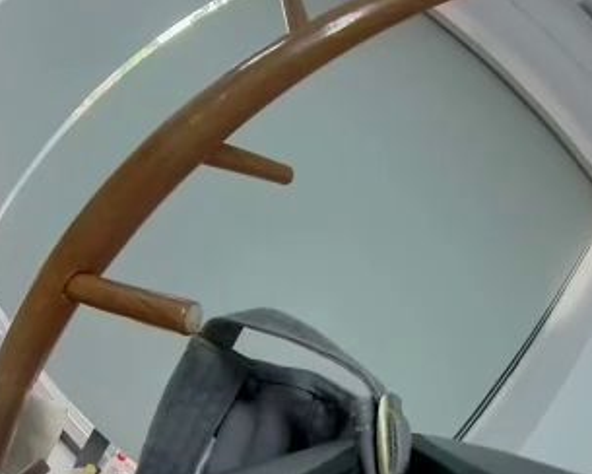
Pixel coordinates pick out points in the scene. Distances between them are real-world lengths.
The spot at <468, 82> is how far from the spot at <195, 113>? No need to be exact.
The distance is about 1334 millimetres.
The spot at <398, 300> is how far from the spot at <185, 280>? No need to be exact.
The distance is about 685 millimetres.
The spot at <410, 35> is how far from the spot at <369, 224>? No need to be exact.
The distance is about 909 millimetres.
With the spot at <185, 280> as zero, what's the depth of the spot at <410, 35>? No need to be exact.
by 201 millimetres
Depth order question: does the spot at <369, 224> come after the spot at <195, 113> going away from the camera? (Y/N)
Y
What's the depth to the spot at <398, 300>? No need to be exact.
The spot at <398, 300> sits about 892 millimetres away.
